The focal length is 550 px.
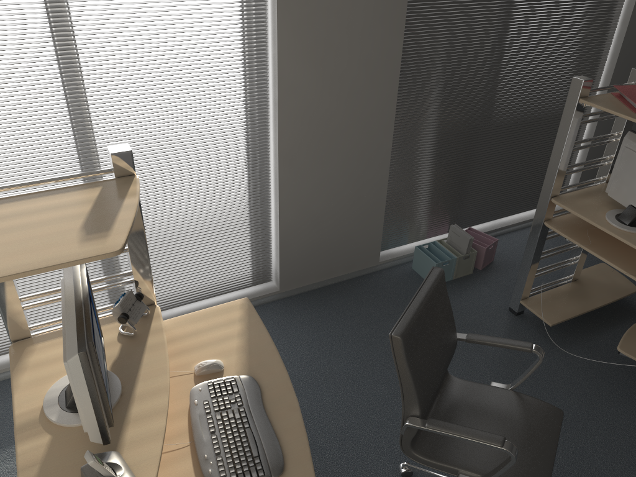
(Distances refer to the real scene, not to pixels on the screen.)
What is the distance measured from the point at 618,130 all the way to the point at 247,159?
217 cm

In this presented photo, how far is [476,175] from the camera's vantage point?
13.7ft

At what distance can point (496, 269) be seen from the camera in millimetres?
4096

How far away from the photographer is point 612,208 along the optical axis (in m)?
3.08

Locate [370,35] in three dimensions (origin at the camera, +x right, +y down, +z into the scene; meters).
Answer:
(0.29, -1.14, 3.09)

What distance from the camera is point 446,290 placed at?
7.52 feet

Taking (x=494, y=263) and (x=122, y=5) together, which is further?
(x=494, y=263)

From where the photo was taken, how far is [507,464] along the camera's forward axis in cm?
188

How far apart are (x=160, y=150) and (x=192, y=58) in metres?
0.51

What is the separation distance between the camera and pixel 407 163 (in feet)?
12.4

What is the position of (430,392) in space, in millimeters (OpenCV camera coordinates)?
(433, 593, 2116)

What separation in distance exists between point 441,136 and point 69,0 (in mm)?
2421

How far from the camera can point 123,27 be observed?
254cm

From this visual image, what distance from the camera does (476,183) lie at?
4.22 meters

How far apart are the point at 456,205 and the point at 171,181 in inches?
87.7

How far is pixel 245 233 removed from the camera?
3.44 metres

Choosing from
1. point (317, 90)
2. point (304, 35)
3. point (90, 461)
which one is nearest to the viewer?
point (90, 461)

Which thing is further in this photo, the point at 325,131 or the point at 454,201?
the point at 454,201

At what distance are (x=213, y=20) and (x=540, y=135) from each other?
276 centimetres

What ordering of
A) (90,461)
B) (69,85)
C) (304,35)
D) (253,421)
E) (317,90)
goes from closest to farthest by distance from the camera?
1. (90,461)
2. (253,421)
3. (69,85)
4. (304,35)
5. (317,90)

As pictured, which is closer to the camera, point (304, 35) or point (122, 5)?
point (122, 5)

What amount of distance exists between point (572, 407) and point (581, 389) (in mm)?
166

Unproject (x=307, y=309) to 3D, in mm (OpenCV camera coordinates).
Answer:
(-72, 470, 3643)
